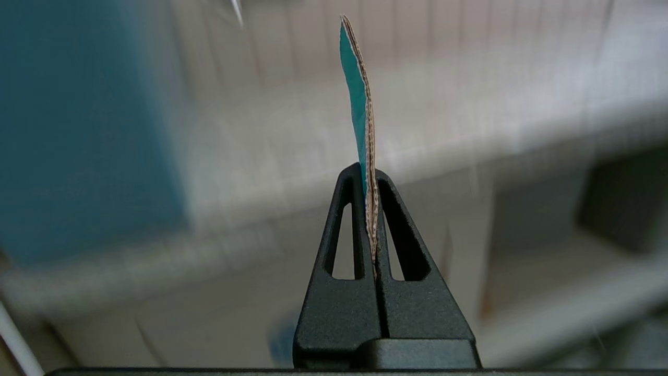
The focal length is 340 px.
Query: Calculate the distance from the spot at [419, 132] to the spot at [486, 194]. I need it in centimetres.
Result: 9.8 centimeters
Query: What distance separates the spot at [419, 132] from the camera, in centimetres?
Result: 29.6 centimeters
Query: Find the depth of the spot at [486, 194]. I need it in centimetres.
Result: 33.0 centimeters
